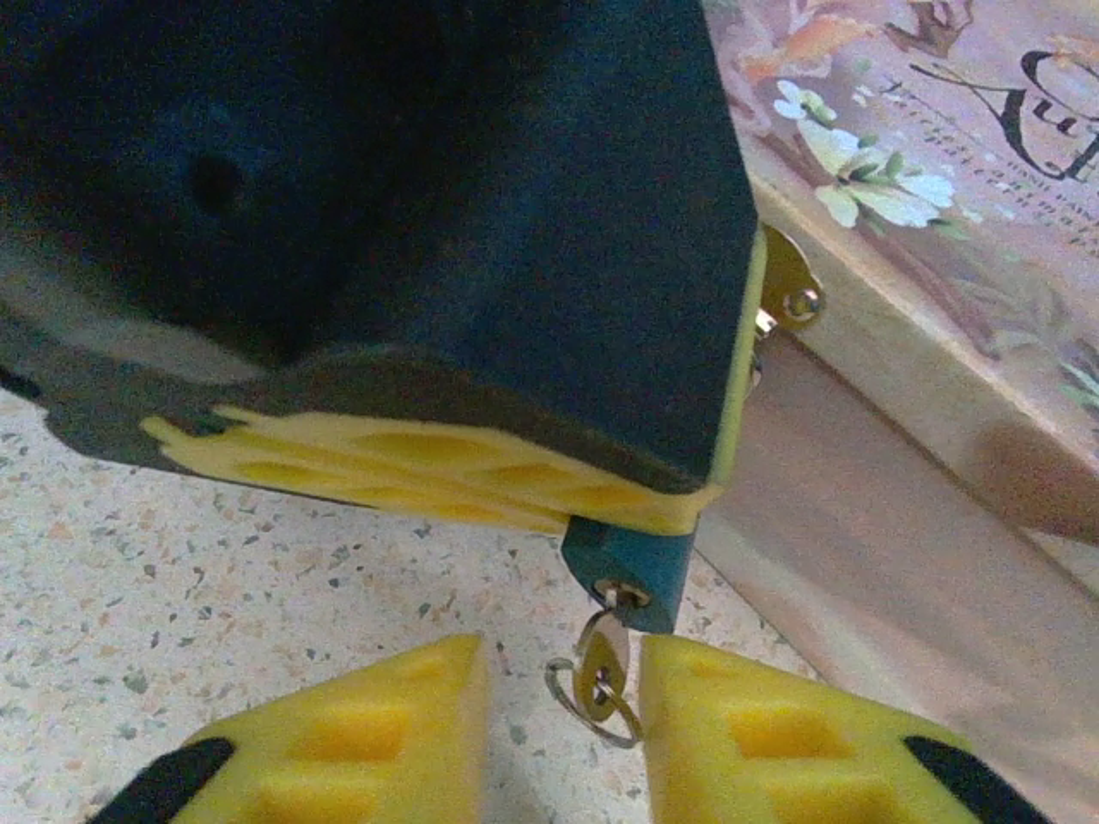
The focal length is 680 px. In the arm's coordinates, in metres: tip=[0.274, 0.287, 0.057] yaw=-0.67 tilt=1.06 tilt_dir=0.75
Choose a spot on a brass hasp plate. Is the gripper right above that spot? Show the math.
Brass hasp plate: pixel (789, 284)
Going straight down, the gripper lands at: (562, 668)
Error right in the picture ~ 0.026 m
Error up in the picture ~ 0.049 m
Picture right, in the arm's axes = (cos(yaw), sin(yaw)) = (cos(-0.67), sin(-0.67)) = (0.784, -0.621)
Picture up, in the arm's axes = (-sin(yaw), cos(yaw)) = (0.621, 0.784)
Move = error right * picture right + error up * picture up = 0.026 * (0.784, -0.621) + 0.049 * (0.621, 0.784) = (0.051, 0.022) m
Goal = tip + move = (0.274, 0.287) + (0.051, 0.022) = (0.325, 0.309) m
Length of the move = sqrt(0.051**2 + 0.022**2) = 0.056 m
Lined up (within 0.02 m)? 0.056 >= 0.02, so no
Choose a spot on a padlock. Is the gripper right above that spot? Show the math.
Padlock: pixel (631, 557)
Going straight down, the gripper lands at: (562, 668)
Error right in the picture ~ 0.002 m
Error up in the picture ~ 0.008 m
Picture right, in the arm's axes = (cos(yaw), sin(yaw)) = (cos(-0.67), sin(-0.67)) = (0.784, -0.621)
Picture up, in the arm's axes = (-sin(yaw), cos(yaw)) = (0.621, 0.784)
Move = error right * picture right + error up * picture up = 0.002 * (0.784, -0.621) + 0.008 * (0.621, 0.784) = (0.007, 0.005) m
Goal = tip + move = (0.274, 0.287) + (0.007, 0.005) = (0.281, 0.292) m
Length of the move = sqrt(0.007**2 + 0.005**2) = 0.009 m
Lined up (within 0.02 m)? 0.009 < 0.02, so yes
